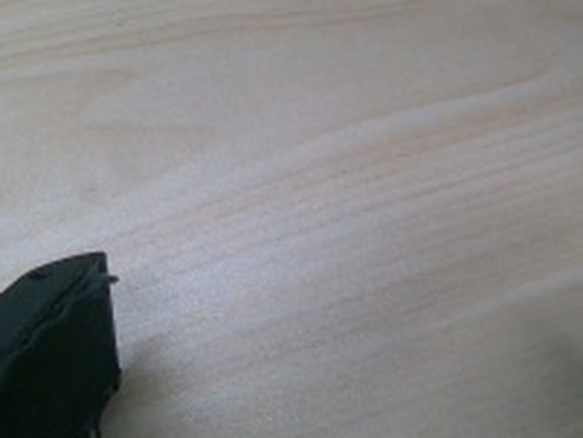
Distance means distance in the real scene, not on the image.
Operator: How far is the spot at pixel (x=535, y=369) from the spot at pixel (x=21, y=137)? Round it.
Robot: 0.11 meters
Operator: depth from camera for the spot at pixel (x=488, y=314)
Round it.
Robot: 0.11 meters
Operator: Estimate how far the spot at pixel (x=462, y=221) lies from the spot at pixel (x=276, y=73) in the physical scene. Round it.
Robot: 0.05 meters
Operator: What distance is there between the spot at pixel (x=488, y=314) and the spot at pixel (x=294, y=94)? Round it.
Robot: 0.06 meters
